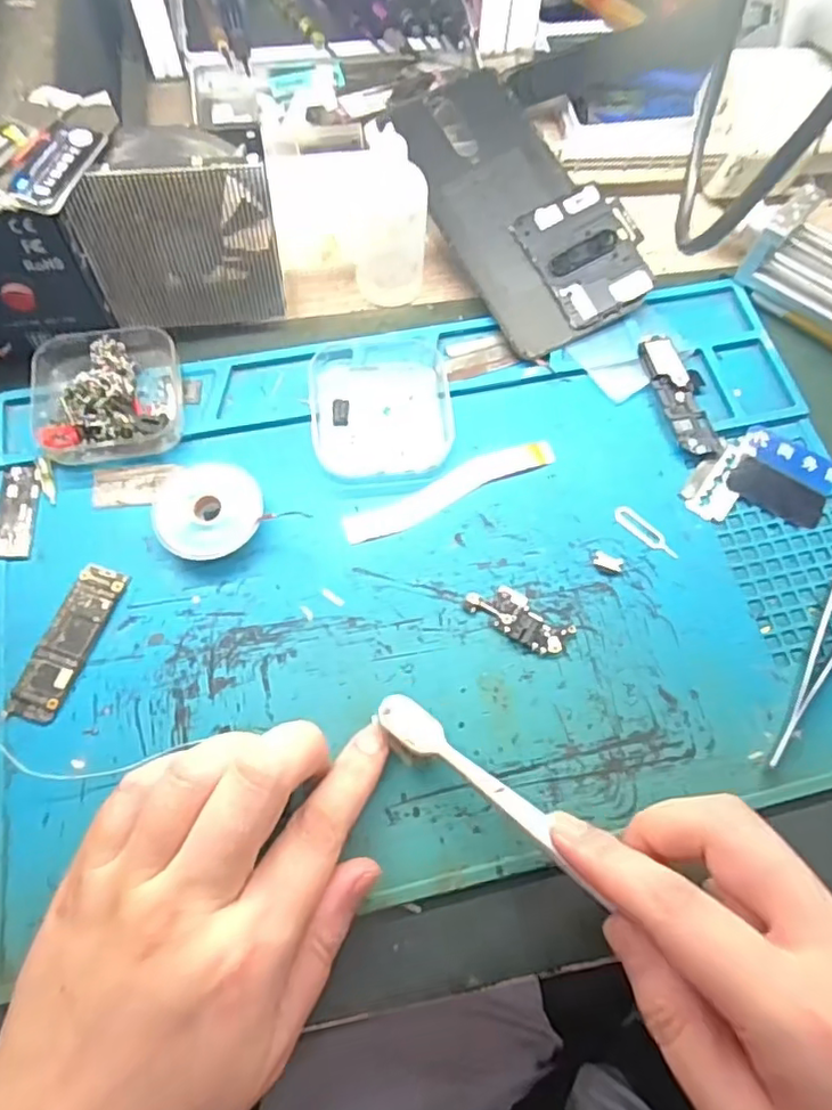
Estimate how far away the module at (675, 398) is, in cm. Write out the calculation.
Opposite edges: (655, 335), (708, 459)
Physical size ≈ 6.5 cm
Apparent size = sqrt((708 - 655)^2 + (459 - 335)^2) = 135 px
Focal length ≈ 670 px
Distance from the camera = focal length * physical size / apparent size = 670 * 6.5 / 135 = 32.3 cm
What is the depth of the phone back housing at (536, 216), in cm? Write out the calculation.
Opposite edges: (448, 82), (599, 329)
Physical size ≈ 15.0 cm
Apparent size = sqrt((599 - 448)^2 + (329 - 82)^2) = 289 px
Distance from the camera = focal length * physical size / apparent size = 670 * 15.0 / 289 = 34.8 cm
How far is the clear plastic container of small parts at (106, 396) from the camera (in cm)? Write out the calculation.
Opposite edges: (30, 396), (184, 396)
Physical size ≈ 7.0 cm
Apparent size = 184 - 30 = 154 px
Distance from the camera = focal length * physical size / apparent size = 670 * 7.0 / 154 = 30.5 cm
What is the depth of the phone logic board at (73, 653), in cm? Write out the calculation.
Opposite edges: (108, 569), (25, 721)
Physical size ≈ 6.9 cm
Apparent size = sqrt((108 - 25)^2 + (721 - 569)^2) = 173 px
Distance from the camera = focal length * physical size / apparent size = 670 * 6.9 / 173 = 26.7 cm
